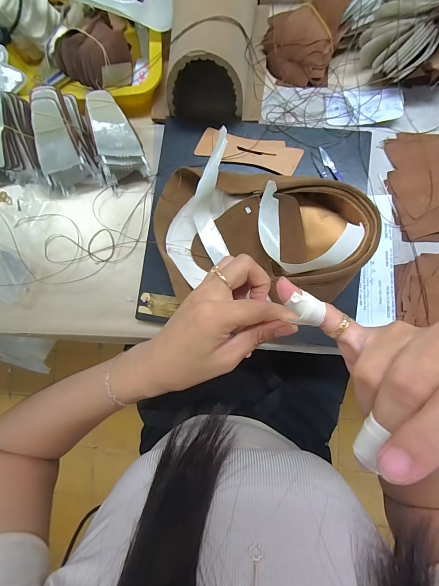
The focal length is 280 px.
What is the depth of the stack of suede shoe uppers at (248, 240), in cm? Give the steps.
Edge pixels: (153, 233), (380, 235)
Real size ≈ 30.1 cm
Size in pixels = sqrt((380 - 153)^2 + (235 - 233)^2) = 227 px
Depth = focal length * real size / size in pixels = 280 * 30.1 / 227 = 37.1 cm
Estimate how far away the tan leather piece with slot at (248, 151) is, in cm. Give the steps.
Edge pixels: (200, 138), (300, 161)
Real size ≈ 14.6 cm
Size in pixels = sqrt((300 - 200)^2 + (161 - 138)^2) = 103 px
Depth = focal length * real size / size in pixels = 280 * 14.6 / 103 = 39.7 cm
